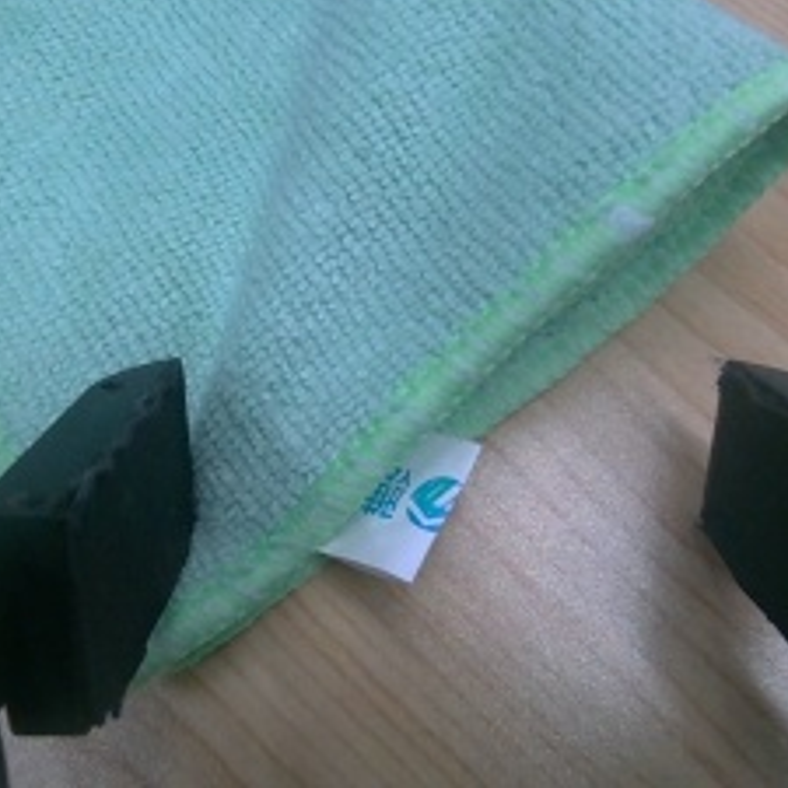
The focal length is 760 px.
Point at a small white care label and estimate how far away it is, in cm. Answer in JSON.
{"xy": [386, 537], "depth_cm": 9.3}
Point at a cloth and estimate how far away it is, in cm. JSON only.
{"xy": [330, 169], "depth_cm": 10.3}
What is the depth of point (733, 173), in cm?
10.4
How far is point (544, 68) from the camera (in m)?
0.10
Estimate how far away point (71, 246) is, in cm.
10.8
